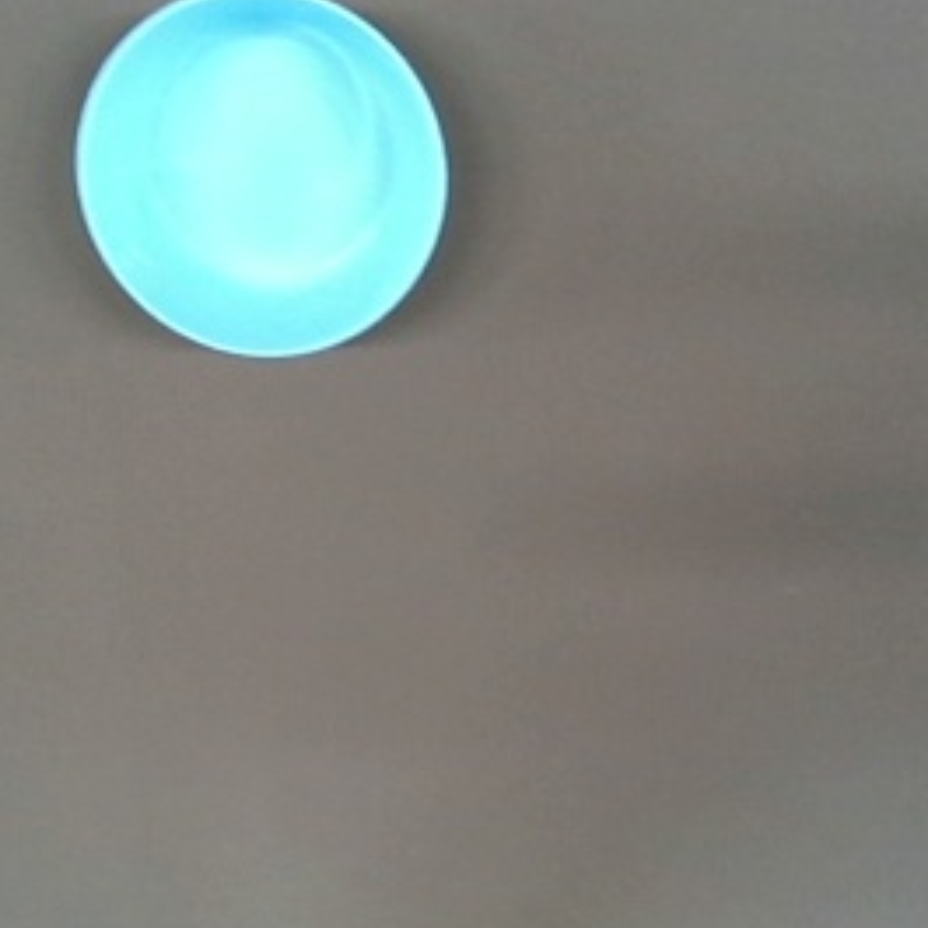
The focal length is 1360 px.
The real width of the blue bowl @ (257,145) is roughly 0.124 meters.
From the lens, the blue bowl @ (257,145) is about 0.481 meters away.
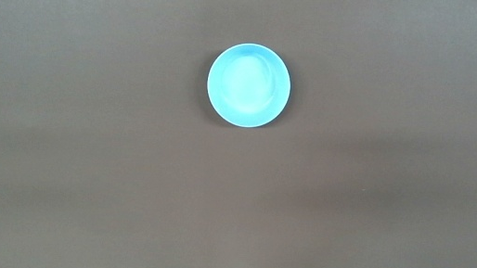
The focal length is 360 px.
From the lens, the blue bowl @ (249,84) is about 0.562 meters away.
